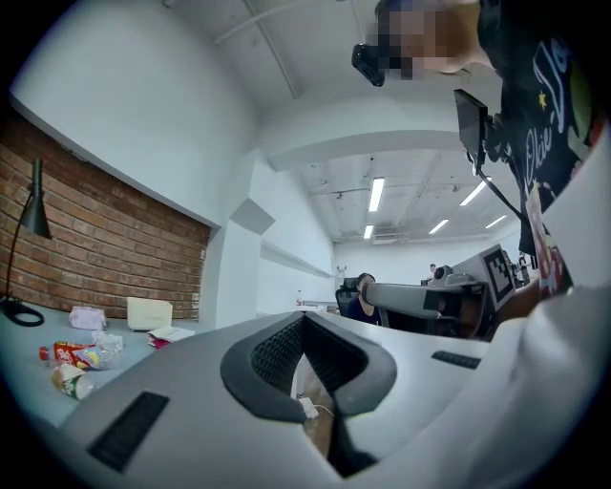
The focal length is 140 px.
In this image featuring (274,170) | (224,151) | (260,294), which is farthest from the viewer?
(260,294)

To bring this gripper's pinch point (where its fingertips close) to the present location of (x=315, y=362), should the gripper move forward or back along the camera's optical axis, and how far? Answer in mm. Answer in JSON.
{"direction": "back", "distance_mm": 29}

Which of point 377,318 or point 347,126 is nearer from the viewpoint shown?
point 347,126

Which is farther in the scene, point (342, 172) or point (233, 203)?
point (342, 172)

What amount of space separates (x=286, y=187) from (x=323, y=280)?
3.14 m

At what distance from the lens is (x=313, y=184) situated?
292.0 cm

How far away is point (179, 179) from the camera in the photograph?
63.8cm

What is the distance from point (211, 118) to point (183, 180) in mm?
594

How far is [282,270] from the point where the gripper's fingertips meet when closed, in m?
1.98

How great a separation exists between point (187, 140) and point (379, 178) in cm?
270.8

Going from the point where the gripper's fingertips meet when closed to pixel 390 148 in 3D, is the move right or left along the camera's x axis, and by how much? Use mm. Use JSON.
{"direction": "right", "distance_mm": 745}

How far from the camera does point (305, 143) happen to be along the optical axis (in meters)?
1.08

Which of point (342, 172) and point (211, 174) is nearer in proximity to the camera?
point (211, 174)

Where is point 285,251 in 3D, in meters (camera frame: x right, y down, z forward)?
(-0.230, 0.142, 1.873)

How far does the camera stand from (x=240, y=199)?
953 mm

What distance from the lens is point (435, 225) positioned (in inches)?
145.75

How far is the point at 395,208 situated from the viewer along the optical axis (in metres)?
3.66

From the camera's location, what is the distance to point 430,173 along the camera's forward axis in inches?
90.06

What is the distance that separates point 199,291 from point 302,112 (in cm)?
193.3

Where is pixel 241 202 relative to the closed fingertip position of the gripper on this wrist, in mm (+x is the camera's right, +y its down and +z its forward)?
(-441, -317, 828)

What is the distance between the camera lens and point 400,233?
4388 mm

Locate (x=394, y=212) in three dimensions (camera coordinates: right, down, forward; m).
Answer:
(2.740, -0.851, 3.861)

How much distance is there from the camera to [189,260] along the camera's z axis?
802mm

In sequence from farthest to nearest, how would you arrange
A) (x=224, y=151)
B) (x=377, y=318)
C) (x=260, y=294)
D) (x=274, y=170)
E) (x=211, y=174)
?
(x=260, y=294) → (x=274, y=170) → (x=377, y=318) → (x=224, y=151) → (x=211, y=174)

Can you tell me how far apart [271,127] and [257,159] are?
666 millimetres

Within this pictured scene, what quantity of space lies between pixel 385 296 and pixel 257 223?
3.796ft

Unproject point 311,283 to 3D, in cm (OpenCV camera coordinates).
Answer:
(18.9, 97.0, 321.0)
